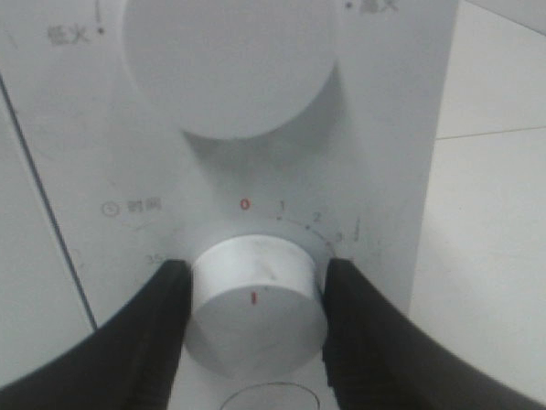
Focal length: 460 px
depth reading for the timer dial (millimetres): 108
fingertip-to-small round white knob distance (millimetres): 13
Vertical end effector aim correction toward the timer dial (wrist cam): up
